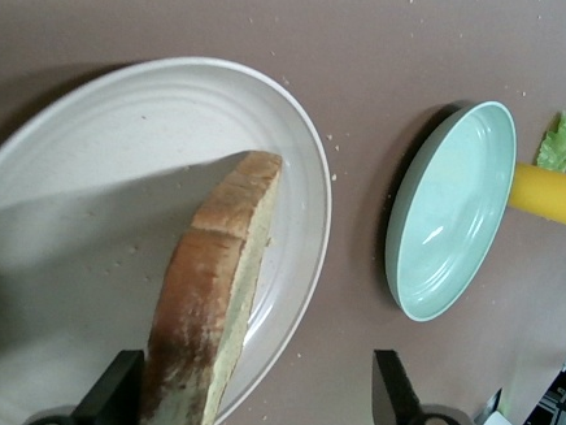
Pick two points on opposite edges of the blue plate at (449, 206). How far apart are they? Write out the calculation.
Actual size ≈ 19.4 cm
Edge pixels: (406, 314), (491, 101)
Apparent size = sqrt((491 - 406)^2 + (314 - 101)^2) = 229 px
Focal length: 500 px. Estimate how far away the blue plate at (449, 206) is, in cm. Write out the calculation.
Distance = focal length * actual size / apparent size = 500 * 19.4 / 229 = 42.4 cm
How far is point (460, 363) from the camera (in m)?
0.664
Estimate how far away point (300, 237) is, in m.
0.302
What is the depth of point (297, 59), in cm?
27.8
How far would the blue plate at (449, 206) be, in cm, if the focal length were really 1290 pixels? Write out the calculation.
Distance = focal length * actual size / apparent size = 1290 * 19.4 / 229 = 109.3 cm
